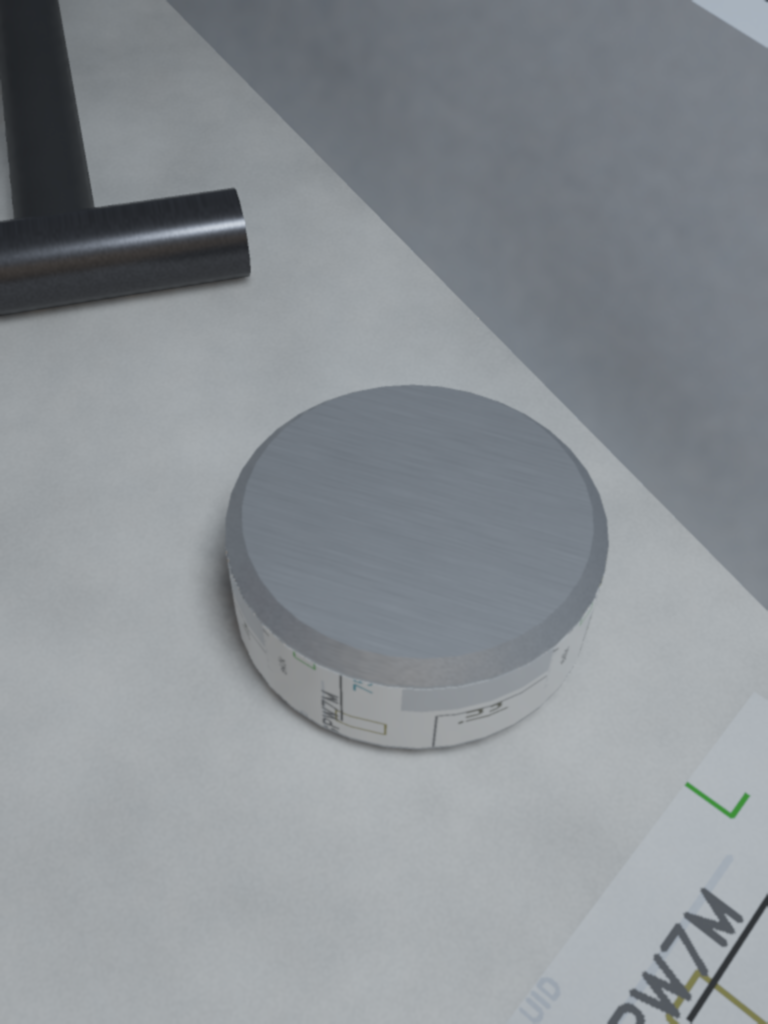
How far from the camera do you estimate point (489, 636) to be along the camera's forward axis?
21.6 centimetres

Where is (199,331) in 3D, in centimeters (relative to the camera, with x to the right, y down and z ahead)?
(-5.5, -5.4, 32.4)

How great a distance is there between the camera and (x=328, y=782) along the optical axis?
23.3 centimetres

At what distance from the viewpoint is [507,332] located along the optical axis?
31.8 centimetres

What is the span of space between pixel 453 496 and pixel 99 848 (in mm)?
105

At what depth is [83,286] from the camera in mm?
317

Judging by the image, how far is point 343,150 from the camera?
364mm

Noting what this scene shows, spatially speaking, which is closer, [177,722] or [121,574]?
[177,722]

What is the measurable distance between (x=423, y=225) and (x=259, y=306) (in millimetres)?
57

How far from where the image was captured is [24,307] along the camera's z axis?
0.318m

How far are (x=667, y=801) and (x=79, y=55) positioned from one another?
0.358 meters

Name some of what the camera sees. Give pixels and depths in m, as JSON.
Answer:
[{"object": "can", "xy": [415, 564], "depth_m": 0.227}]

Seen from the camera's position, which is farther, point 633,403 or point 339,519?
point 633,403

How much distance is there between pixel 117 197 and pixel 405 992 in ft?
0.891

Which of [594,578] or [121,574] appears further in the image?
[121,574]

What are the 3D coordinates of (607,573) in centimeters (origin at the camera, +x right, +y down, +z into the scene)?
(5.6, 1.5, 26.9)

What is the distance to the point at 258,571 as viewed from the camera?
225mm

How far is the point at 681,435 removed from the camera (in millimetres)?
265
